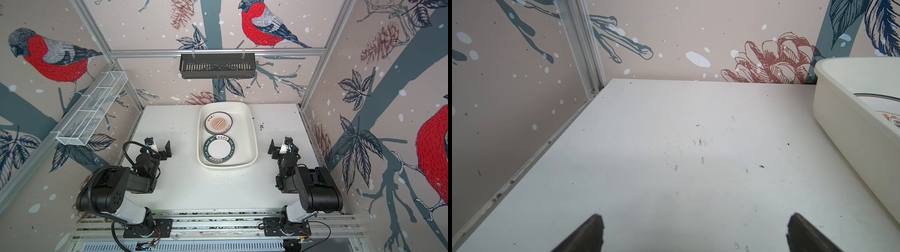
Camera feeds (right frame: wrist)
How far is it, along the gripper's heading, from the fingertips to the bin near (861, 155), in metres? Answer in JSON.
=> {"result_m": 0.122}
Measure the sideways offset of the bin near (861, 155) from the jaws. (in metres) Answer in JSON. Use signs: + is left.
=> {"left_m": -0.209}
